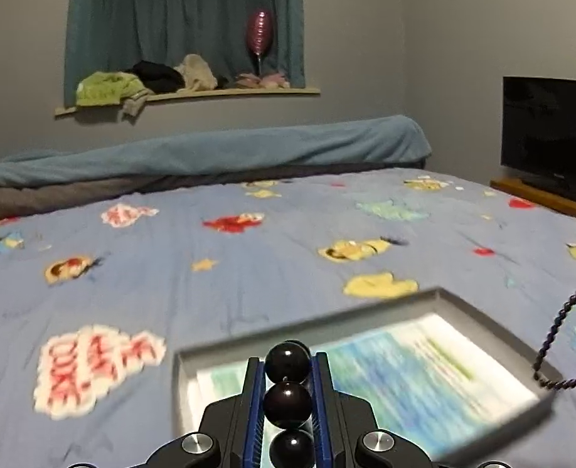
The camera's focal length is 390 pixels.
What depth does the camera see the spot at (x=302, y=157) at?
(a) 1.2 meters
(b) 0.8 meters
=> a
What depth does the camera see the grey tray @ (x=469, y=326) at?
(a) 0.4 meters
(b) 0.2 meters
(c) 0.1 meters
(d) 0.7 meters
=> a
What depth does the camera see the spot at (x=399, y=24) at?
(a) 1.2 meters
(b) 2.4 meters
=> b
